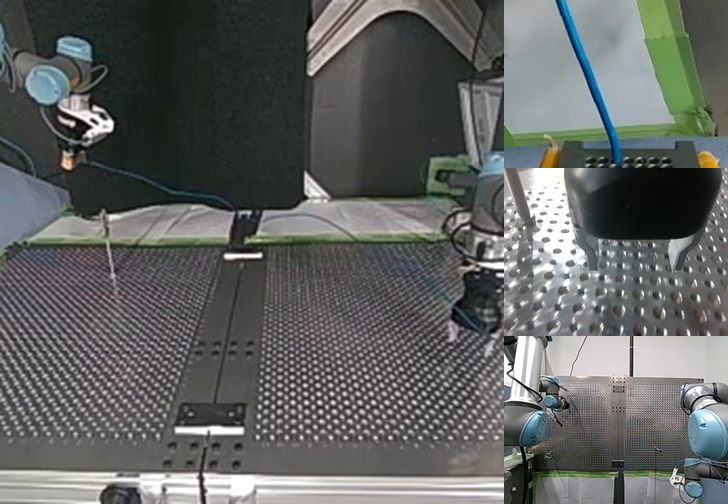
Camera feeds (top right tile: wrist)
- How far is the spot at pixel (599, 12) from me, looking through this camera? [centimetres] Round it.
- 40 centimetres or so.
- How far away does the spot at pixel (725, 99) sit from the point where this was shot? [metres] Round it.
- It's roughly 0.44 metres from the lens.
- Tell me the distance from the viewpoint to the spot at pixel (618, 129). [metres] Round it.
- Roughly 0.53 metres from the viewpoint.
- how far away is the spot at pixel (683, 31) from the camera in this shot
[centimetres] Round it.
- The depth is 39 centimetres.
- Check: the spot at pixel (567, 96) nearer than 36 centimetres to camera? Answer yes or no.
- No.
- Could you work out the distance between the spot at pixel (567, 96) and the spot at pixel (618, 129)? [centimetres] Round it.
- Approximately 8 centimetres.
